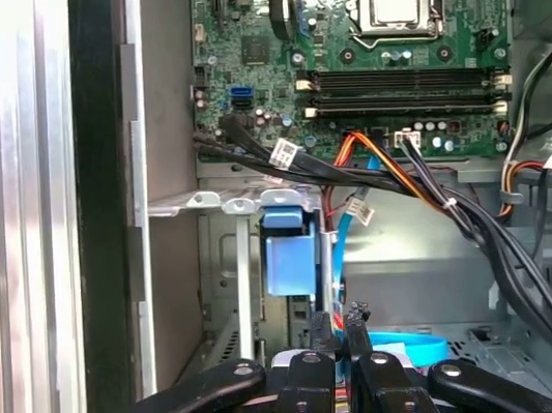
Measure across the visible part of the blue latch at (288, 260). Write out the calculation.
Actual size ≈ 3.9 cm
Edges: (288, 207), (288, 295)
Size in the image = 295 - 207 = 88 px
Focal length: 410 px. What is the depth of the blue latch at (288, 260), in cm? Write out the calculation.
Distance = focal length * actual size / size in the image = 410 * 3.9 / 88 = 18.2 cm
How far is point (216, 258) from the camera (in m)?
0.335
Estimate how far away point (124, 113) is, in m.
0.166
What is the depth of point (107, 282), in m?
0.165
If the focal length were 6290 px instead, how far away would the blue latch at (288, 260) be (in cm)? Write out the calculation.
Distance = focal length * actual size / size in the image = 6290 * 3.9 / 88 = 278.8 cm
